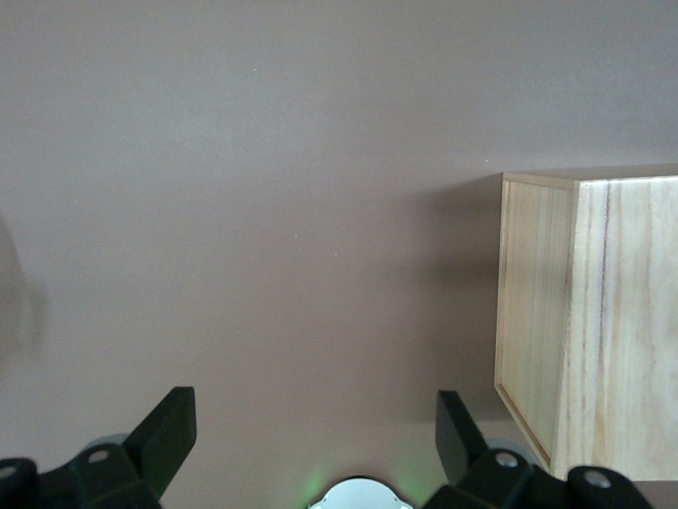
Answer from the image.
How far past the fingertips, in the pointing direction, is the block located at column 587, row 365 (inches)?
Looks like 10.4 in.
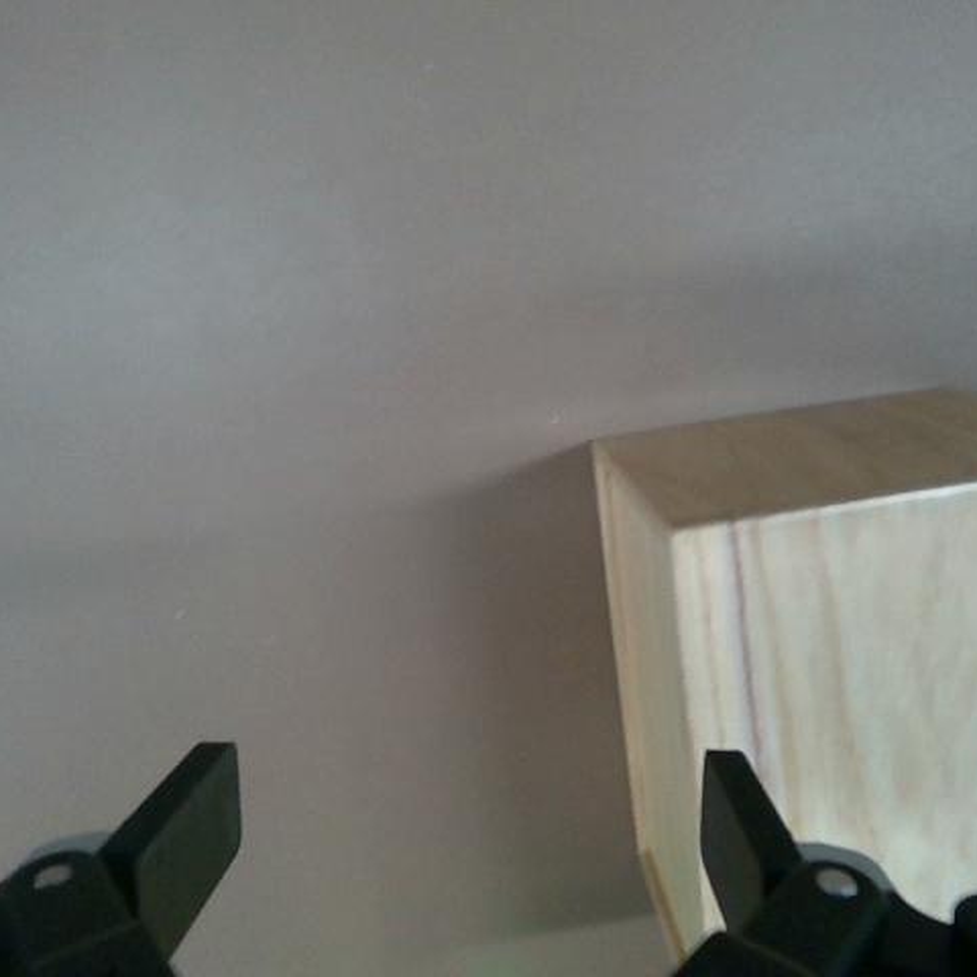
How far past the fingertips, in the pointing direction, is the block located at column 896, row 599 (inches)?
Looks like 8.0 in.
